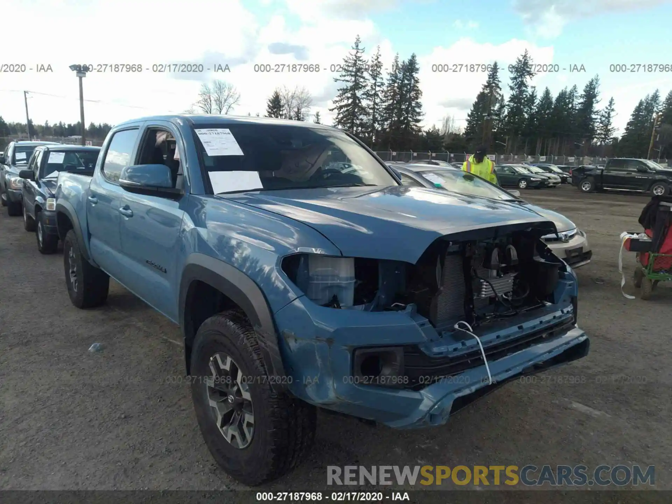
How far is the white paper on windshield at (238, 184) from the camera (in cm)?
307.8
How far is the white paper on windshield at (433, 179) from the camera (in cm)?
753.9
